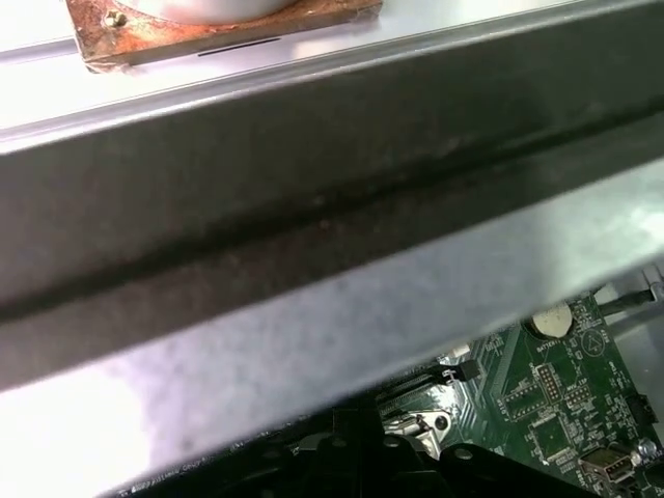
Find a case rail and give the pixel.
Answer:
[312, 208]

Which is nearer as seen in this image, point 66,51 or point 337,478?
point 337,478

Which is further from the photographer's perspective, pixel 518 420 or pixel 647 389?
pixel 647 389

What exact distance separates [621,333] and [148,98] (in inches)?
10.53

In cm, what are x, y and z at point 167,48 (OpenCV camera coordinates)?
(-7.9, -10.0, 19.9)

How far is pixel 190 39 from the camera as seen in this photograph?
0.201 meters

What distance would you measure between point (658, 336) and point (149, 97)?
28.7 cm

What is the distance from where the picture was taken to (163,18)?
200 mm

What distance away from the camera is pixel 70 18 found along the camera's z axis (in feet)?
0.633

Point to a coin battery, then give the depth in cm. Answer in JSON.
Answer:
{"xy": [550, 321], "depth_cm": 18.3}

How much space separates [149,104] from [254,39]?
64 millimetres

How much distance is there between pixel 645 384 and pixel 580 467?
0.064 meters

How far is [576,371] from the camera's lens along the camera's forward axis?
0.187m

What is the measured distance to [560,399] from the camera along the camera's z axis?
183 millimetres

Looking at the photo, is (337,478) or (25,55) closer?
(337,478)

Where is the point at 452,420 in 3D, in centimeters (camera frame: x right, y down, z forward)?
(5.2, 7.0, 17.2)

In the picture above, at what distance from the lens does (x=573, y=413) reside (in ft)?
0.598

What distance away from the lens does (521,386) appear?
0.181 m

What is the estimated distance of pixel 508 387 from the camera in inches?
7.08
